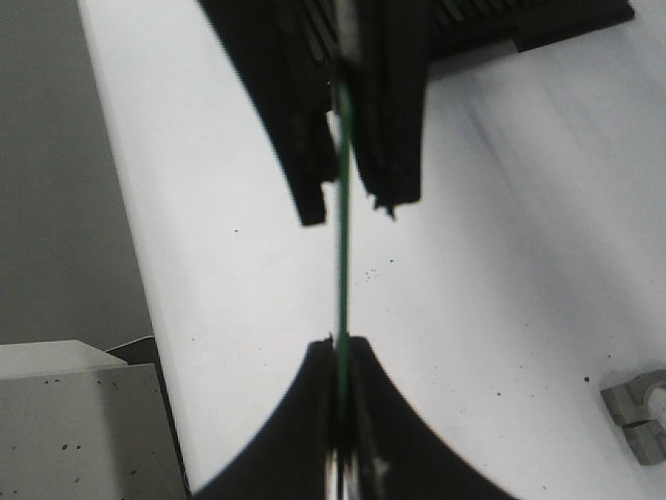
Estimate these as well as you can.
Of the spot at pixel (446, 44) and the spot at pixel (585, 291), the camera is closer to the spot at pixel (585, 291).
From where the picture was taken, the spot at pixel (190, 134) is about 33.6 cm away.
Along the optical axis, the spot at pixel (470, 91) is offset behind the spot at pixel (323, 326) by 6.2 cm.
Looking through the camera, the spot at pixel (303, 347) is about 28.4 cm away.
The distance from the camera to the spot at pixel (155, 241) is 30.7 cm.
A string stretched from the spot at pixel (155, 241) to the spot at pixel (303, 347) would measure 10.9 cm.
